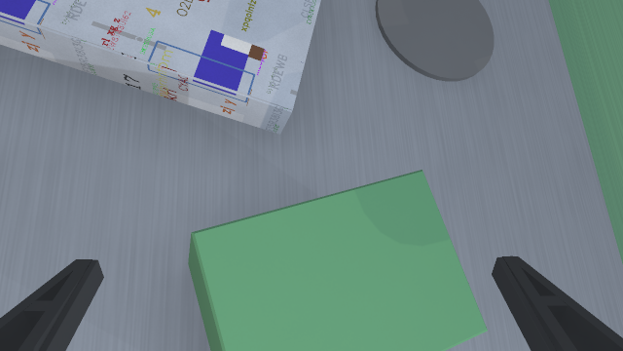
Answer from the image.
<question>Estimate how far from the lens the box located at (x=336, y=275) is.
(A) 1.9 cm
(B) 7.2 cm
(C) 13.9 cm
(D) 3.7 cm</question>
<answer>C</answer>
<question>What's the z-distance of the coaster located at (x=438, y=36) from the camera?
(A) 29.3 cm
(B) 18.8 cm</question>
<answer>A</answer>
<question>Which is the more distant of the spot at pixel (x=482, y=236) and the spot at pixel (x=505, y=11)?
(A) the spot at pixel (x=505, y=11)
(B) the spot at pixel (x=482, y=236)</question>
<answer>A</answer>
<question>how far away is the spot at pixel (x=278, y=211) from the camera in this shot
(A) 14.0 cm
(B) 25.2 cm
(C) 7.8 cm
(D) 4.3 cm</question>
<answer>A</answer>
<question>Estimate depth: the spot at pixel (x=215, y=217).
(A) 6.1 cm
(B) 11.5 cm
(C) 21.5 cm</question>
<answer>C</answer>
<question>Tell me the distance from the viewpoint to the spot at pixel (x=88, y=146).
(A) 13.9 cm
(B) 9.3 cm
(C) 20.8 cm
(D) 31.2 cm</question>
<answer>C</answer>
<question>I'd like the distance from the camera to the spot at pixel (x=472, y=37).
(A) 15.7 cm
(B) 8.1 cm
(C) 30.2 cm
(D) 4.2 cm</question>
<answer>C</answer>
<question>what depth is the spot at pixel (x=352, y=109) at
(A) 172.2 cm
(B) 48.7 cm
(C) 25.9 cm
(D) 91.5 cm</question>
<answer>C</answer>
